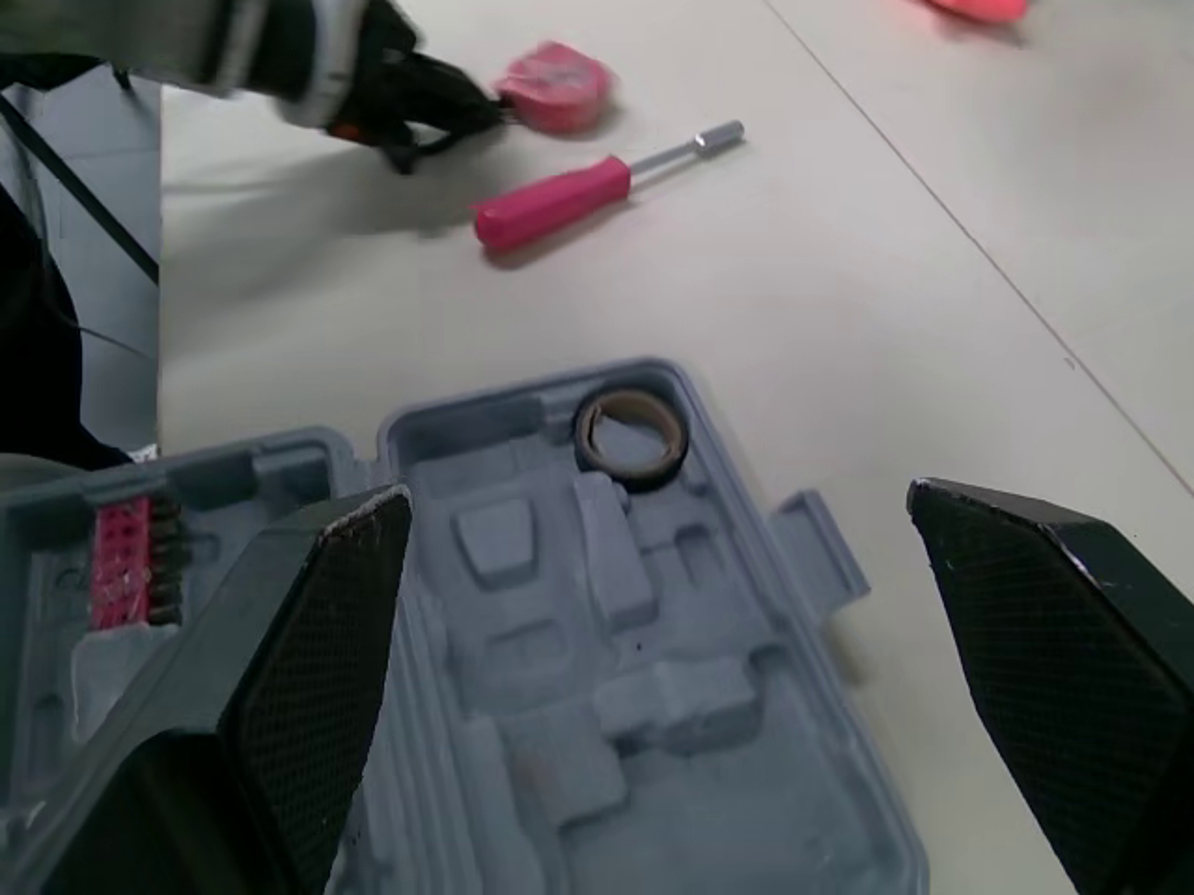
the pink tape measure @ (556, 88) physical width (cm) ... 5.6
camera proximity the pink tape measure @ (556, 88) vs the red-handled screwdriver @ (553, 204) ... red-handled screwdriver
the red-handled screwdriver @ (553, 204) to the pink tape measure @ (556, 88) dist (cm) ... 9.7
